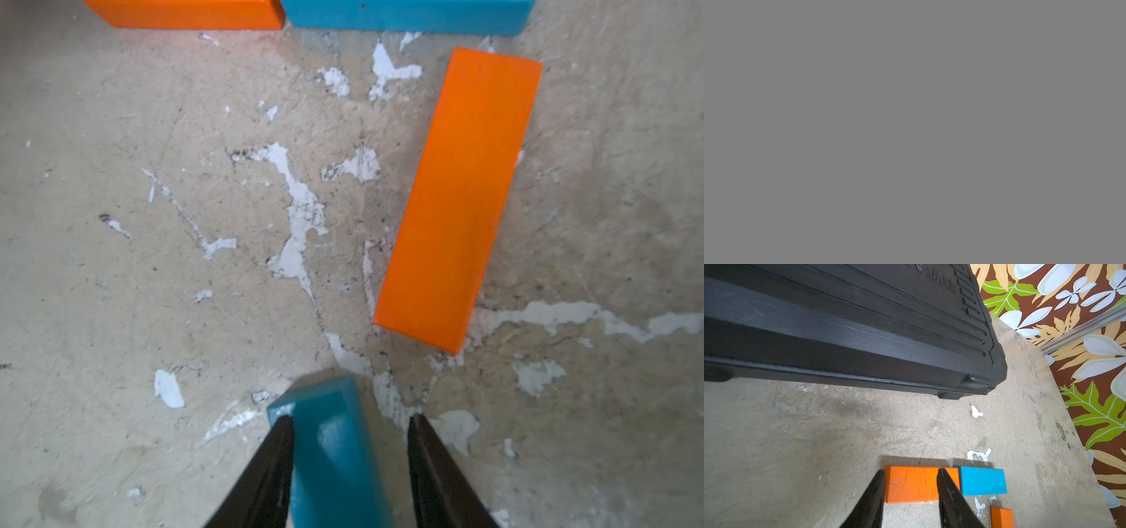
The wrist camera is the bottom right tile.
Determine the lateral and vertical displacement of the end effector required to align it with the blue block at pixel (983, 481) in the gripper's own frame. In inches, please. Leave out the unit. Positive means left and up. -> [-4, -4]
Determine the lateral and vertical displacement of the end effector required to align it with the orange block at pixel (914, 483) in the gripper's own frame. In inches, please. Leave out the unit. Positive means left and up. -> [0, -2]
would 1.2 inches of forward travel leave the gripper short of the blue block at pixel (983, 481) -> Yes
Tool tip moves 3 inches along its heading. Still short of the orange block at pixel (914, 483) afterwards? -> No
